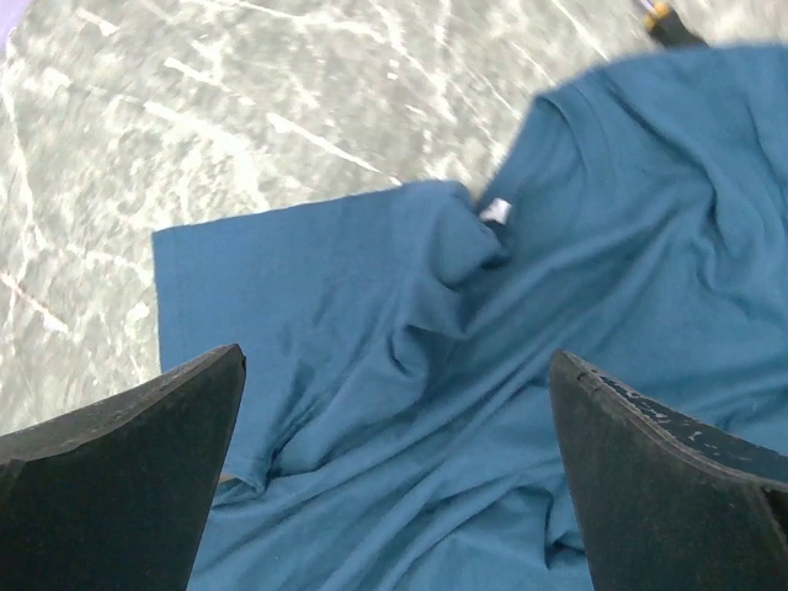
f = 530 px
Would tapping the screwdriver at <665, 27> from the right move it closer to the middle of the image?
Options: yes | no
Answer:
yes
If the wrist camera were remounted upside down, on which side of the gripper would the screwdriver at <665, 27> show up in its photos, left or right?
Options: right | left
Answer:
left
